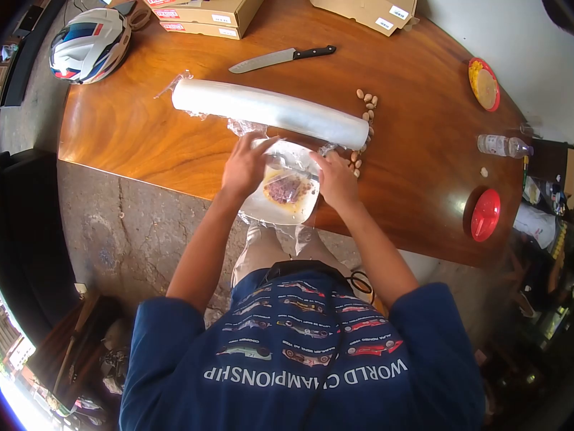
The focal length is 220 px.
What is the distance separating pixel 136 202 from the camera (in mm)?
1439

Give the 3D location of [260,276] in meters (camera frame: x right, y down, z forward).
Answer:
(-0.069, 0.159, 0.561)

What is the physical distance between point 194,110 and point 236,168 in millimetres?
229

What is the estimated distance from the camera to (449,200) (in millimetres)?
694

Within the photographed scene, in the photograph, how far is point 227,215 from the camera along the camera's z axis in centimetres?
42.5

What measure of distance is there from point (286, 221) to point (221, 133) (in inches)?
12.37

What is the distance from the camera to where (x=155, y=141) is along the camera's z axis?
55.9 centimetres

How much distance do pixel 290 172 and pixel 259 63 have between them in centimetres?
33.6

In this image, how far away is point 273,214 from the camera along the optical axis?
0.63 meters

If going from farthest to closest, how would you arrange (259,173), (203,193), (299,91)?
(203,193) > (299,91) > (259,173)

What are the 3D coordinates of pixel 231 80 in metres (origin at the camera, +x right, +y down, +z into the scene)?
(-0.161, -0.381, 0.527)

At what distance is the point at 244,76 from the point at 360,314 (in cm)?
63.9

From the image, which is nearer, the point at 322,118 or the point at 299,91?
the point at 322,118

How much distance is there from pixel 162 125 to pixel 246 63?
30.7cm

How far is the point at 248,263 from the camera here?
2.161 ft

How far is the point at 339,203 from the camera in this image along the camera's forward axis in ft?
1.55

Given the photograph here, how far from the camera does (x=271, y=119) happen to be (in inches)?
19.87

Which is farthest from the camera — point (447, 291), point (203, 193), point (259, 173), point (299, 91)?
point (203, 193)

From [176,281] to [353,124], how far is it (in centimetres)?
53.3

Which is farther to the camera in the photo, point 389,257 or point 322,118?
point 322,118

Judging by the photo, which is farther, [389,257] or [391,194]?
[391,194]

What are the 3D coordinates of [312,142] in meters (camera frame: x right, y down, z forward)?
(0.069, -0.197, 0.575)

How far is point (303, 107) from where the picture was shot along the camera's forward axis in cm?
49.1
